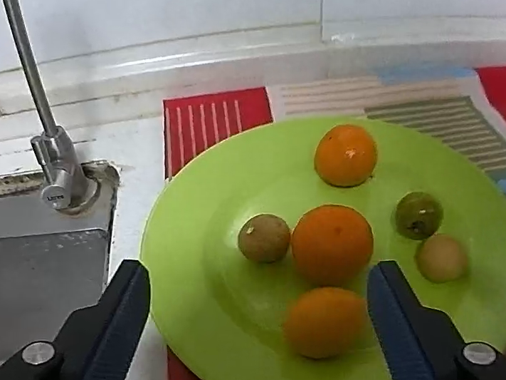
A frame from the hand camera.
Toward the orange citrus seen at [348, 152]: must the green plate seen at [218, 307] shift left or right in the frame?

Right

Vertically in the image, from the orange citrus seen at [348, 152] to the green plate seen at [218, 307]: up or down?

Down

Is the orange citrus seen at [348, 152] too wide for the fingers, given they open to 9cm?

No

